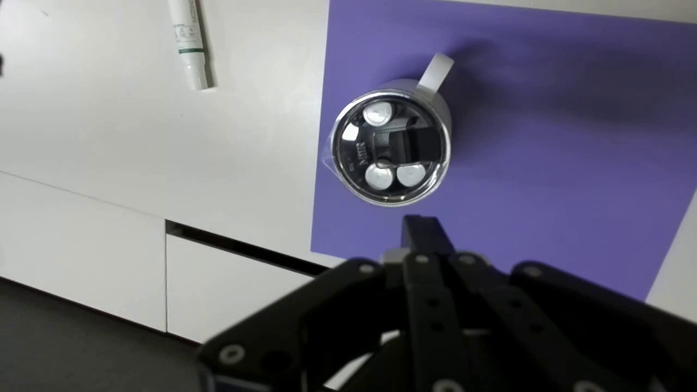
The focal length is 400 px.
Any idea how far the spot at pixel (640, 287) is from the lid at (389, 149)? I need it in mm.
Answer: I'd say 277 millimetres.
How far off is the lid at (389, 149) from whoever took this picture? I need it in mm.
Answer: It's 285 millimetres away.
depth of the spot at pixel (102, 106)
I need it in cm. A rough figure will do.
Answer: Close to 44 centimetres.
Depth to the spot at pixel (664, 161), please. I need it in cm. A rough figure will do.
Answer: 33 centimetres.
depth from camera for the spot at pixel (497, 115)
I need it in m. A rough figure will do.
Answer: Roughly 0.35 metres from the viewpoint.
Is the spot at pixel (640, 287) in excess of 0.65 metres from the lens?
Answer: No.
